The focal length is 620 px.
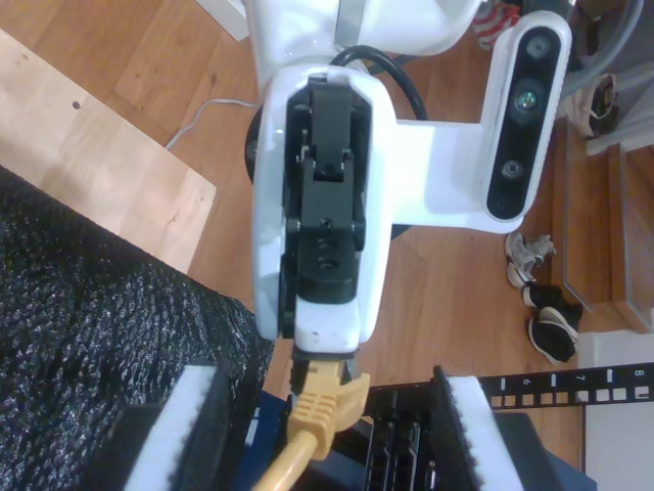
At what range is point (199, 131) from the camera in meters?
1.766

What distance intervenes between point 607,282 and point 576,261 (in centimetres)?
29.6

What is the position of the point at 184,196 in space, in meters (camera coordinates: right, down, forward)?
(-0.170, -0.053, 0.707)

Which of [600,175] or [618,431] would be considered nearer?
[618,431]

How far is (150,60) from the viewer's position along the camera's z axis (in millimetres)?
1698

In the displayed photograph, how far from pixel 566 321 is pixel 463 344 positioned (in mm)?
748

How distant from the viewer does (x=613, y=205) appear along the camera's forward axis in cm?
325.3

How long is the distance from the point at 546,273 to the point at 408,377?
3.884 ft

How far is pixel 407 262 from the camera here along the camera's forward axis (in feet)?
7.592

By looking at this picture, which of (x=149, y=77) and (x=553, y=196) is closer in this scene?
(x=149, y=77)

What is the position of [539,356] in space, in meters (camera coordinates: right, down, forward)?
(0.980, 0.542, 3.001)

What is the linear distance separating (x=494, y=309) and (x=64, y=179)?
2.381 meters

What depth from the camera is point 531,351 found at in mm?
2948

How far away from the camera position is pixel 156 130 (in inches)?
65.79

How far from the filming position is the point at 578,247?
10.041 feet

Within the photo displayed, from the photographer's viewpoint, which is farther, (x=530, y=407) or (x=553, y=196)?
(x=553, y=196)

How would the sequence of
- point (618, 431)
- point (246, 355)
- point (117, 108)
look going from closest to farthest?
1. point (246, 355)
2. point (117, 108)
3. point (618, 431)

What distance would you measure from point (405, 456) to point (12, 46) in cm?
52.9

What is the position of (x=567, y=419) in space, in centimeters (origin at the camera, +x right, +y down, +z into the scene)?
(109.3, 82.7, 294.2)

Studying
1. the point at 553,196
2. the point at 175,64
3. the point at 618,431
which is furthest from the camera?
the point at 553,196

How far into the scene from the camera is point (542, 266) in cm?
304.6

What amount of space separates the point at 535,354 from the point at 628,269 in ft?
2.044

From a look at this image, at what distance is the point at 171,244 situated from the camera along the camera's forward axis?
0.680m
